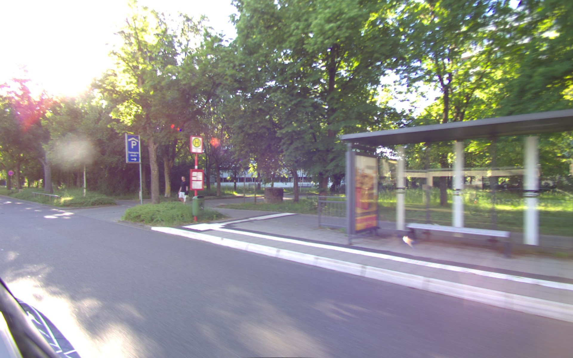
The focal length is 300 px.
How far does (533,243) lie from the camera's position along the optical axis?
6.34 m

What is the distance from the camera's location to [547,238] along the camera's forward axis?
7.03 metres

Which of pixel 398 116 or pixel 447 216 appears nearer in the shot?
pixel 447 216

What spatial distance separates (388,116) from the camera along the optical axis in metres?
14.0

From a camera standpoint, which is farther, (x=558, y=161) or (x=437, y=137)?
(x=558, y=161)

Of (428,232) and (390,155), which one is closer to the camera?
(428,232)

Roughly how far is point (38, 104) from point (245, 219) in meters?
29.3

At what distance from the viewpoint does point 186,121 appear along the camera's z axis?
43.0ft

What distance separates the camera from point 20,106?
87.7 feet

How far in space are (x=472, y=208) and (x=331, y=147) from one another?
25.0ft

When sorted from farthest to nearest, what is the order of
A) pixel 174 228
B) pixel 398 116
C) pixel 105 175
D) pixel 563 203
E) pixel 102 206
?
pixel 105 175, pixel 102 206, pixel 563 203, pixel 398 116, pixel 174 228

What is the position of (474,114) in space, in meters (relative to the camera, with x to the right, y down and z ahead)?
(15.62, -5.05, 24.21)

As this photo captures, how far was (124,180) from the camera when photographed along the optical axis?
29.7 meters

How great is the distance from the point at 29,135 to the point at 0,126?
199 cm

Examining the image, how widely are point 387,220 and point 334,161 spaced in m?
3.87

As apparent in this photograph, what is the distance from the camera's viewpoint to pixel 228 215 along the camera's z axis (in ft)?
44.3

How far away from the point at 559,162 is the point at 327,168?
820 centimetres

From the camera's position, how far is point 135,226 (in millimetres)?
11249

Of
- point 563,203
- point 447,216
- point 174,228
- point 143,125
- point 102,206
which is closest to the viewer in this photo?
point 174,228

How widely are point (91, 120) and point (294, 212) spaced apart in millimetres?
16863

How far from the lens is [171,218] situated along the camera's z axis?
10864mm

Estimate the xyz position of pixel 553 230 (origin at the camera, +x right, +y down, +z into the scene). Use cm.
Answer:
(738, 139, 809)

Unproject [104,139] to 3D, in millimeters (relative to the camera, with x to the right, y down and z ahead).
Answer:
(-14007, -2946, 23517)
